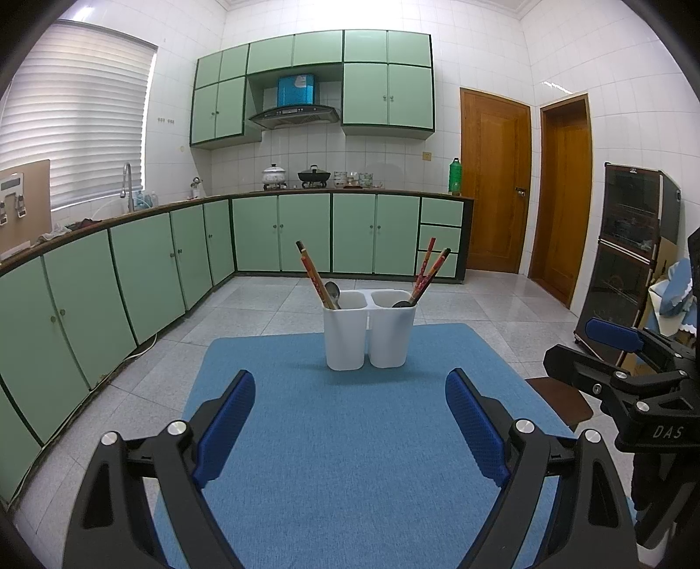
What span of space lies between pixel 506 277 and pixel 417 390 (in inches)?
106.62

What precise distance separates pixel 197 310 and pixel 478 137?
3.04 metres

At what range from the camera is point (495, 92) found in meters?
1.93

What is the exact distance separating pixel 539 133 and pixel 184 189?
3.76 m

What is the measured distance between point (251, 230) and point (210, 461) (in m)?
2.42

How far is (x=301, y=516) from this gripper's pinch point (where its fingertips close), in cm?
21.8

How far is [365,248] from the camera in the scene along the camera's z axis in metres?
2.24

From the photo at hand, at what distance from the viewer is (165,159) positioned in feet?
5.70

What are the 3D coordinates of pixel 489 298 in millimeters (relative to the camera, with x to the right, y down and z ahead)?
(1163, 11, 2022)

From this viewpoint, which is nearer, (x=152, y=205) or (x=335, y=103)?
(x=152, y=205)

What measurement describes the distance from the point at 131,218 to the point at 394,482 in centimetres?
158.9

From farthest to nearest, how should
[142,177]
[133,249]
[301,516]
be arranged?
[142,177] > [133,249] > [301,516]

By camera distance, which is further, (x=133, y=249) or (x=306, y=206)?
(x=306, y=206)

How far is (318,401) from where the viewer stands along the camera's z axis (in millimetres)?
380

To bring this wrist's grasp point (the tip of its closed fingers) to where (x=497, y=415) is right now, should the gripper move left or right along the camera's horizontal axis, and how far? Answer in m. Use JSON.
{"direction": "right", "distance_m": 0.053}

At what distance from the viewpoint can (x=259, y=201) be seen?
2133mm

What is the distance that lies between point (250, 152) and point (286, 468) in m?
2.95

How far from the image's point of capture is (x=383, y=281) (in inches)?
91.59

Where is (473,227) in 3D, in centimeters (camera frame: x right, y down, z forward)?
(132.3, -74.3, 259.2)

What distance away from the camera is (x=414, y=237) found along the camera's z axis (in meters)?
2.16

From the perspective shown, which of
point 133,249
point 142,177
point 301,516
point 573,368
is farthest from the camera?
point 142,177

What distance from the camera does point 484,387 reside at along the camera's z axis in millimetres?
398

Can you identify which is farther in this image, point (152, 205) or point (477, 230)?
point (477, 230)

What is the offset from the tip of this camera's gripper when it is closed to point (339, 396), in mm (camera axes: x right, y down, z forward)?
(-16, 117, 262)

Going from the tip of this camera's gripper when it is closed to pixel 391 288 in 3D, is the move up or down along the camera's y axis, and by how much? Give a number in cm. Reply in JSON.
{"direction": "up", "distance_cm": 10.9}

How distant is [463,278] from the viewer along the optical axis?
2.26 m

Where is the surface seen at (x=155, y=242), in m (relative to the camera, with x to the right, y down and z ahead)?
(-1.147, -0.325, 1.260)
